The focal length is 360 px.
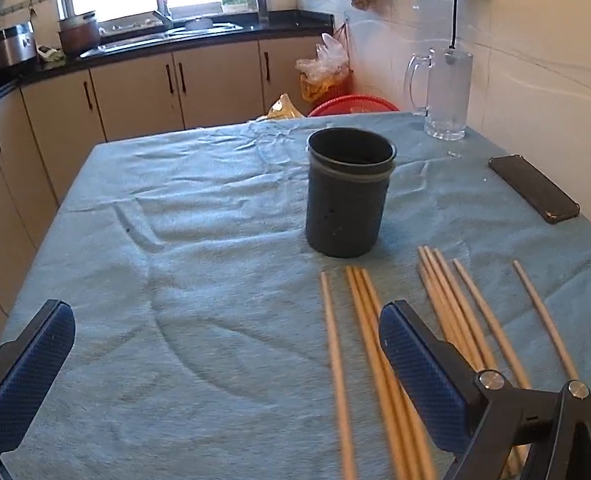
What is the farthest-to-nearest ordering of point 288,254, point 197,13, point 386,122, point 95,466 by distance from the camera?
point 197,13 > point 386,122 > point 288,254 > point 95,466

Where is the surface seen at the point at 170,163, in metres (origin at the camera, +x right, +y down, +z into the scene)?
(-0.182, -0.112, 0.498)

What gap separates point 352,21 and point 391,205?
1.100 m

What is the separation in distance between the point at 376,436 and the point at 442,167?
399mm

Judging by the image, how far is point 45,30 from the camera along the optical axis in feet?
4.502

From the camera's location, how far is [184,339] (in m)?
0.263

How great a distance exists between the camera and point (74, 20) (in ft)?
4.176

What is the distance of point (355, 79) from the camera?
131.4 cm

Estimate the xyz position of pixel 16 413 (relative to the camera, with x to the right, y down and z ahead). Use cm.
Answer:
(-6.3, 4.5, 5.9)

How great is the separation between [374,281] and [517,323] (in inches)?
5.66

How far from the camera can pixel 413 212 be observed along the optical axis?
15.98 inches

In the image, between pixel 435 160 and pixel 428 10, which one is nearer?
pixel 435 160

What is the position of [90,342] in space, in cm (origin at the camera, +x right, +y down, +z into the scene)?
(-16.0, 8.8, 24.8)

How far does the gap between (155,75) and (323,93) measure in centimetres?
70.4

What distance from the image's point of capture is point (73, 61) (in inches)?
46.10

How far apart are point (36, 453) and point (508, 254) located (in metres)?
0.455

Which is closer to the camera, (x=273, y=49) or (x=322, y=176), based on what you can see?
(x=322, y=176)

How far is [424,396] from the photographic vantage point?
85 mm

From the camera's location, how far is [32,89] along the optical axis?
44.92 inches

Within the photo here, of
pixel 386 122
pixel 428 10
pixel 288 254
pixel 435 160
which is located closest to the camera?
pixel 288 254

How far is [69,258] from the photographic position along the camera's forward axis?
32.4 centimetres

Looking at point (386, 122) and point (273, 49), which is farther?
point (273, 49)

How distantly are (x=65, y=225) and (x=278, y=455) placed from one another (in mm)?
353
